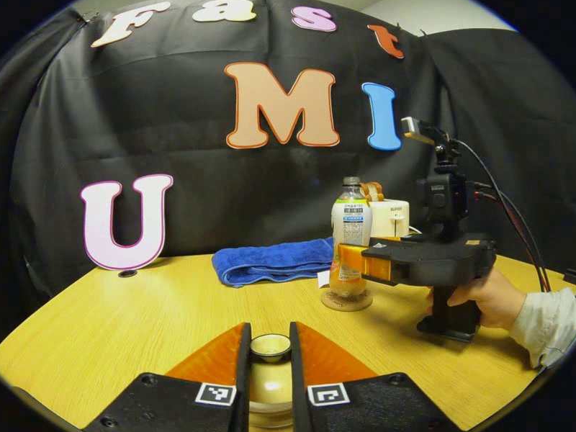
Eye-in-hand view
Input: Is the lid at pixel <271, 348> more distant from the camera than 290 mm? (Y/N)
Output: N
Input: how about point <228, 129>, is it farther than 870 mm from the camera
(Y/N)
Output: N
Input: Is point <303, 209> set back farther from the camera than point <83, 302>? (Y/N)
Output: Y
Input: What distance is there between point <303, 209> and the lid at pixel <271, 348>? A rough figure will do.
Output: 591 mm
